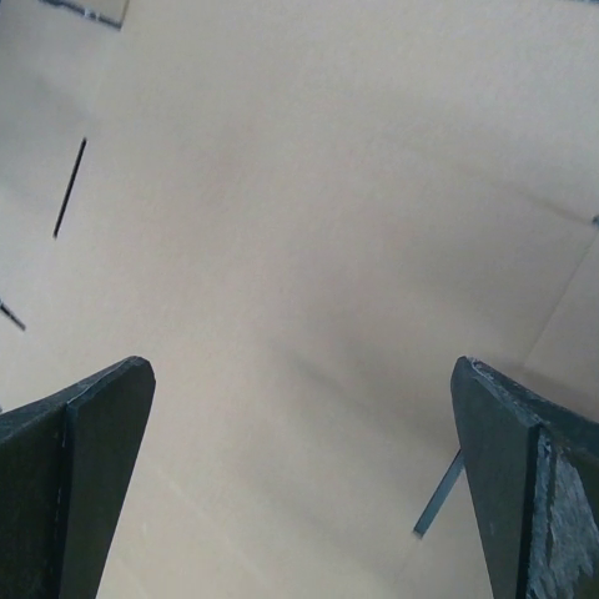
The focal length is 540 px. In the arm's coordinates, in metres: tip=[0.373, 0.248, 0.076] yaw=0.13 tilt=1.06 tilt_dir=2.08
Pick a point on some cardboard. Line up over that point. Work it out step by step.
Cardboard: pixel (357, 161)
Spot straight below the gripper: (391, 362)
Offset right in the image: about -0.011 m
Offset up in the image: about 0.077 m
Image right, in the arm's axes = (cos(yaw), sin(yaw)) = (cos(0.13), sin(0.13)) = (0.992, 0.130)
Image up, in the arm's axes = (-sin(yaw), cos(yaw)) = (-0.130, 0.992)
Move = offset right * image right + offset up * image up = -0.011 * (0.992, 0.130) + 0.077 * (-0.130, 0.992) = (-0.021, 0.075) m
Goal = tip + move = (0.373, 0.248) + (-0.021, 0.075) = (0.352, 0.323) m
Distance to move = sqrt((-0.021)^2 + 0.075^2) = 0.078 m
Lined up before the move (within 0.02 m)? 0.078 >= 0.02, so no
